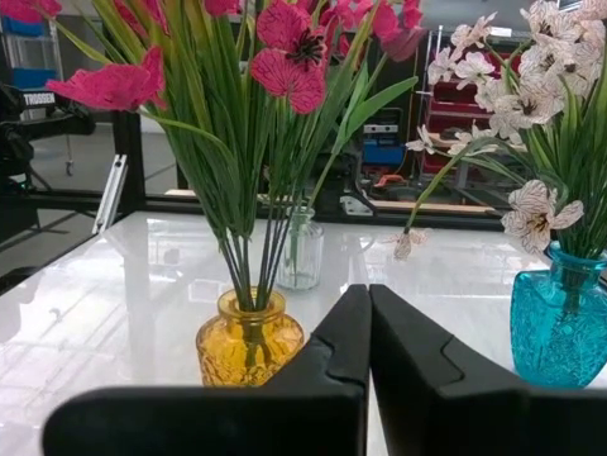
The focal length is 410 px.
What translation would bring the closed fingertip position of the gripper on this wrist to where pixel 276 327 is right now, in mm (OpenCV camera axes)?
(-35, 48, 166)

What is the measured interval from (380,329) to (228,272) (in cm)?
47.6

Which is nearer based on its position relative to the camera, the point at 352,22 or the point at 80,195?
the point at 352,22

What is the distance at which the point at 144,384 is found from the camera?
1.121 ft

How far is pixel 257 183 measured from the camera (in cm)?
21.9

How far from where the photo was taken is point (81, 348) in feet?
1.259

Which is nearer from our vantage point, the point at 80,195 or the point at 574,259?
the point at 574,259

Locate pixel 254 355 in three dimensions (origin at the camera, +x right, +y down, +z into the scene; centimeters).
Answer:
(-3.1, 8.3, 26.8)

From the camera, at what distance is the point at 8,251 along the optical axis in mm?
2652

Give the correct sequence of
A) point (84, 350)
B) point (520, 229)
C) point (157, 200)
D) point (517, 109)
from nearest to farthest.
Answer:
point (520, 229), point (517, 109), point (84, 350), point (157, 200)

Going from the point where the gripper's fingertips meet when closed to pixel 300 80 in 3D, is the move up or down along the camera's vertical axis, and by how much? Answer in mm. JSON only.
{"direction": "up", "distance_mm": 76}

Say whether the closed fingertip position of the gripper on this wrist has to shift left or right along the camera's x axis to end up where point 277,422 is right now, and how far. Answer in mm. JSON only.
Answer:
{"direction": "left", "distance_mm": 20}

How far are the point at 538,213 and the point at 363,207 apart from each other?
1.964 ft

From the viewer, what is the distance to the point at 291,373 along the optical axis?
0.061 meters

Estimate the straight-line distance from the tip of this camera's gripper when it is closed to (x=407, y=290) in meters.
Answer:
0.428

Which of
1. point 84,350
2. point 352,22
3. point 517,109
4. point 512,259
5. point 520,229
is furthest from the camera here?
point 512,259

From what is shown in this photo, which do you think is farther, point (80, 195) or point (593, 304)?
point (80, 195)

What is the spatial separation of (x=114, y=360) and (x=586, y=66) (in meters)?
0.422

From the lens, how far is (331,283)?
0.527 meters

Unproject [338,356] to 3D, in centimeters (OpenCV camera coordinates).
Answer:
(0.6, 2.1, 6.6)

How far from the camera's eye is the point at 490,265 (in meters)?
0.599

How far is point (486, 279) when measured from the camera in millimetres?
551

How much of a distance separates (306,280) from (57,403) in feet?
0.872

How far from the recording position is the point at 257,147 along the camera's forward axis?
20.7 cm

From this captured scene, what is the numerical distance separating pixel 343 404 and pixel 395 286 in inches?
19.89

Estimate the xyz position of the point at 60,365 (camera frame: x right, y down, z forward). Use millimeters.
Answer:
(-209, 118, 361)

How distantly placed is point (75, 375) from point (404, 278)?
0.386 meters
